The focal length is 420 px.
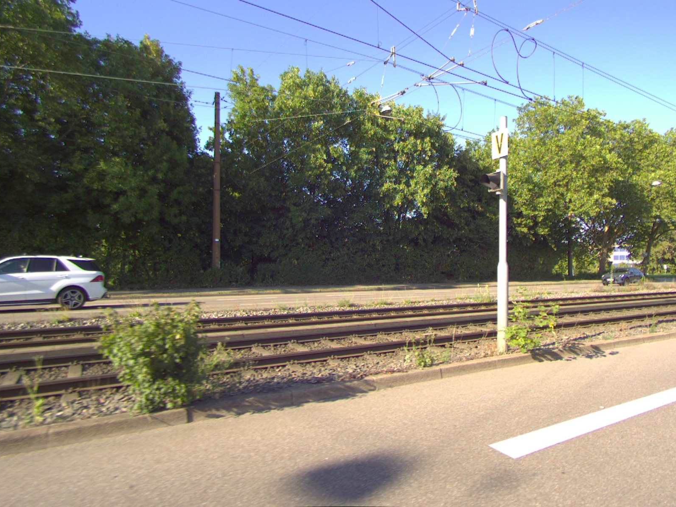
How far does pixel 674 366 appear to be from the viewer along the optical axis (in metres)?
5.87

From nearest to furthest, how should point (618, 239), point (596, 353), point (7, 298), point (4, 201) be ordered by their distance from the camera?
1. point (596, 353)
2. point (7, 298)
3. point (4, 201)
4. point (618, 239)

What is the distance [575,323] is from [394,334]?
186 inches

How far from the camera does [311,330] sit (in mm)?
7991

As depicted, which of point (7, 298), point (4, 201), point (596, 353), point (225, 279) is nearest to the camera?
point (596, 353)

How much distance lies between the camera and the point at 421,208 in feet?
104

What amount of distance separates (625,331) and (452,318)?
3427 millimetres

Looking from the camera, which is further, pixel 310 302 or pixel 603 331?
pixel 310 302

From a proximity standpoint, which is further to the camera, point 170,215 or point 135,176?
point 170,215

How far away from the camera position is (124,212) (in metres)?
20.8

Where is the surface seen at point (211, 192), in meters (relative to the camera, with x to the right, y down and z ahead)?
(-8.33, -3.90, 27.69)

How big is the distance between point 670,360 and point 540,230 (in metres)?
36.7

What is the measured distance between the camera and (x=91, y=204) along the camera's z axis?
74.1 feet

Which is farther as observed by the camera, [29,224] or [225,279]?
[225,279]

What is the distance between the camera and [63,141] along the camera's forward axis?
2677 centimetres

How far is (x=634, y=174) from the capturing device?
42.1 m

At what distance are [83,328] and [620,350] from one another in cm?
1007

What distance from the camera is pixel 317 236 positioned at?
30335mm

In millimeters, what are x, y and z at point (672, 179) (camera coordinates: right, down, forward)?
(36690, -7764, 44674)

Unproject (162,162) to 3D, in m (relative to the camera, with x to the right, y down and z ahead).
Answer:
(-9.61, -4.80, 23.12)

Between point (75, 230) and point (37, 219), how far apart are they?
1.70m

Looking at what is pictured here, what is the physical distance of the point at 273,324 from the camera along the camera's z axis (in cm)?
905

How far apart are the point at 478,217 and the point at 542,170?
10.3 meters
